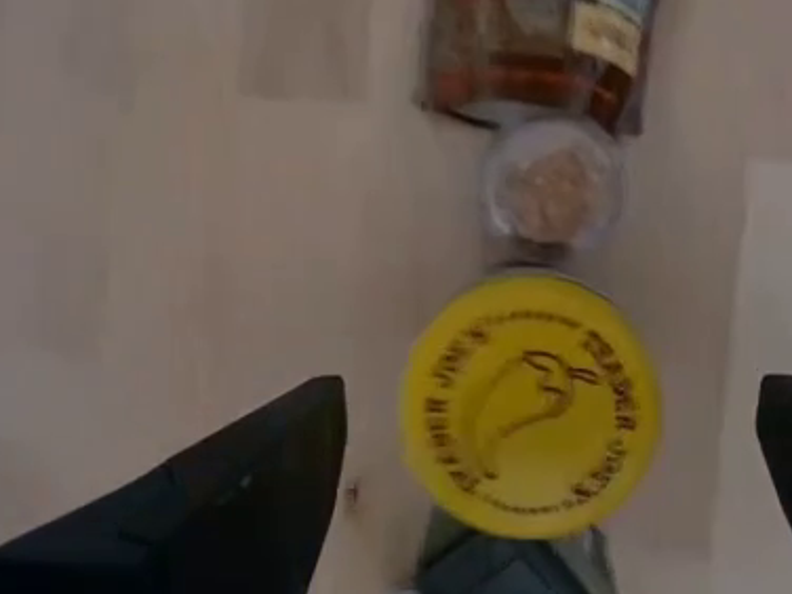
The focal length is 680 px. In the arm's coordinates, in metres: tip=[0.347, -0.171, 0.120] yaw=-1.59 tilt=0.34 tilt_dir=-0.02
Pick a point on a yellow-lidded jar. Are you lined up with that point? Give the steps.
Yellow-lidded jar: at (531, 401)
Going straight down, the gripper lands at: (550, 391)
Gap right in the picture ≈ -0.004 m
Gap up in the picture ≈ -0.001 m
Picture right, in the arm's axes = (cos(yaw), sin(yaw)) = (cos(-1.59), sin(-1.59)) = (-0.019, -1.000)
Picture up, in the arm's axes = (-sin(yaw), cos(yaw)) = (1.000, -0.019)
Move = gap right × picture right + gap up × picture up = -0.004 × (-0.019, -1.000) + (-0.001) × (1.000, -0.019) = (-0.001, 0.004) m
New position = tip + move = (0.347, -0.171) + (-0.001, 0.004) = (0.346, -0.167) m
Length of the move = √((-0.001)² + 0.004²) = 0.004 m
Lined up (within 0.02 m)? 0.004 < 0.02, so yes
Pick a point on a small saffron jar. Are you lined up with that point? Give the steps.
Small saffron jar: at (552, 184)
Going straight down, the gripper lands at: (550, 391)
Gap right in the picture ≈ 0.004 m
Gap up in the picture ≈ 0.044 m
Picture right, in the arm's axes = (cos(yaw), sin(yaw)) = (cos(-1.59), sin(-1.59)) = (-0.019, -1.000)
Picture up, in the arm's axes = (-sin(yaw), cos(yaw)) = (1.000, -0.019)
Move = gap right × picture right + gap up × picture up = 0.004 × (-0.019, -1.000) + 0.044 × (1.000, -0.019) = (0.044, -0.005) m
New position = tip + move = (0.347, -0.171) + (0.044, -0.005) = (0.391, -0.176) m
Length of the move = √(0.044² + (-0.005)²) = 0.044 m
Lined up (within 0.02 m)? 0.044 ≥ 0.02, so no
